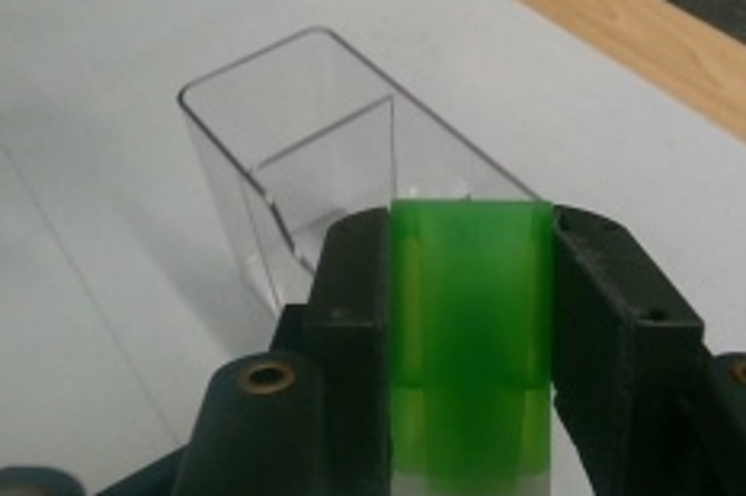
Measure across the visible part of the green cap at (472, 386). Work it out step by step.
Physical size ~ 3.3 cm
Endpoints: (472, 203), (472, 491)
Size in the image = 491 - 203 = 288 px
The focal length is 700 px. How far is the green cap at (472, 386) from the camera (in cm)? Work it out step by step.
Depth = focal length * physical size / size in the image = 700 * 3.3 / 288 = 8.0 cm
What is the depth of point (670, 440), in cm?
7.1
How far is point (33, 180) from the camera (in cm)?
34.6
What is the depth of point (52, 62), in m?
0.404
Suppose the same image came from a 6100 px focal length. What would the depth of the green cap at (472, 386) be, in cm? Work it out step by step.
Depth = focal length * physical size / size in the image = 6100 * 3.3 / 288 = 69.9 cm
